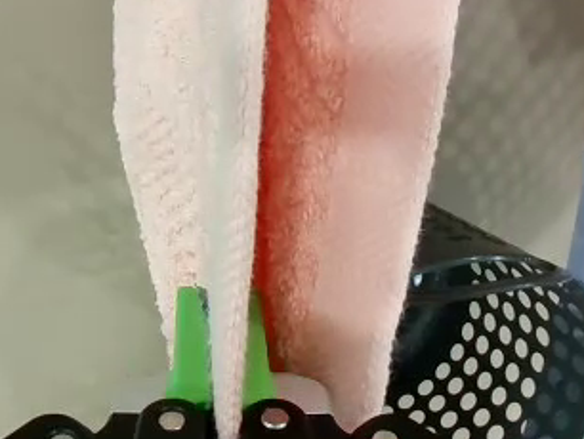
<question>Depth comparison between the spot at (37, 88) and the spot at (144, 325): which is farther?</question>
<answer>the spot at (144, 325)</answer>
<question>What is the distance between the camera and the spot at (516, 151)? A rough figure will do.</question>
<answer>55 cm</answer>
<question>Tell me the distance from the camera to the spot at (476, 178). A rough figure will do.</question>
<answer>55 cm</answer>
